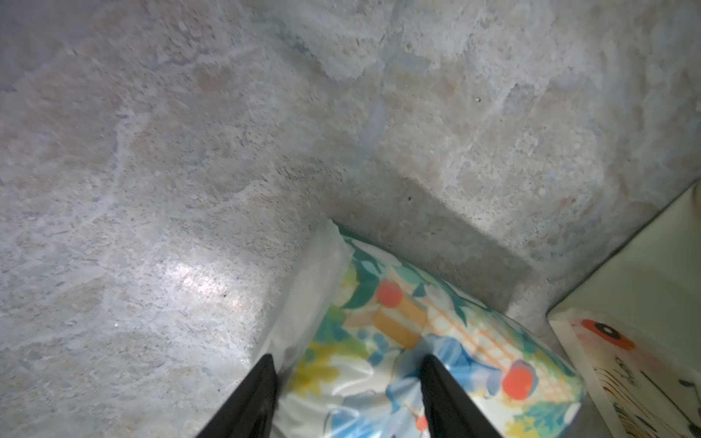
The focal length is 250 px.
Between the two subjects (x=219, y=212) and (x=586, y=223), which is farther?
(x=586, y=223)

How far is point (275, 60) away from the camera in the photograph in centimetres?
10.3

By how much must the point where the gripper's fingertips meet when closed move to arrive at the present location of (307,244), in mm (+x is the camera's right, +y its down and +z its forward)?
(-20, -40, 30)

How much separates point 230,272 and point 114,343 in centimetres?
6.4

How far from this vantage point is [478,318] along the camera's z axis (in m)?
0.097

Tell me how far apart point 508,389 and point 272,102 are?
0.152 meters

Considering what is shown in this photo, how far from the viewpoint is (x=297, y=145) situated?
0.373ft

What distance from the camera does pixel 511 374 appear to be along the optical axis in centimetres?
10.2

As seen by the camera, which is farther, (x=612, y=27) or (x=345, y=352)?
(x=612, y=27)

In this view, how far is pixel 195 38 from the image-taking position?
0.316 ft

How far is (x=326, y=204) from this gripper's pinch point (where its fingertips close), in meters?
0.066

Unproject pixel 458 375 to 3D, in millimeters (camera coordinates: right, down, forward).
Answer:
(43, 54, 93)

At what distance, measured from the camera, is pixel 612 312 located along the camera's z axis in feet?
0.489

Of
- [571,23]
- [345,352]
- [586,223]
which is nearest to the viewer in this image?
[345,352]

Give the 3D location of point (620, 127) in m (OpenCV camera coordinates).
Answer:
(0.165, -0.054, 0.147)

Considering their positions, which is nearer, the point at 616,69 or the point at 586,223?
the point at 616,69

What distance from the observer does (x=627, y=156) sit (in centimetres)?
15.4

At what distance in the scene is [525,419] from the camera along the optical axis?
0.353 ft

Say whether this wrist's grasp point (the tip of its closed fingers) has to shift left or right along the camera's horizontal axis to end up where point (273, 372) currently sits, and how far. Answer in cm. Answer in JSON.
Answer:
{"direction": "left", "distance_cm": 2.6}

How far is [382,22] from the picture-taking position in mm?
108

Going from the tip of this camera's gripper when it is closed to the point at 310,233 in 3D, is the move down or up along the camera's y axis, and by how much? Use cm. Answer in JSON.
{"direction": "up", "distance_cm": 4.5}

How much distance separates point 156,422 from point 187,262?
0.092m

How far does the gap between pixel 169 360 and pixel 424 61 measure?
0.621 feet

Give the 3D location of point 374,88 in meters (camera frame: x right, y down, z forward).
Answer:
(0.013, -0.059, 0.114)

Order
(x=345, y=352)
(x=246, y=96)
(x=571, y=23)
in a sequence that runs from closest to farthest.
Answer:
1. (x=345, y=352)
2. (x=246, y=96)
3. (x=571, y=23)

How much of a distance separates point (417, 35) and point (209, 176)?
0.112 metres

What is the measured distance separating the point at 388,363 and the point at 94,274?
0.435ft
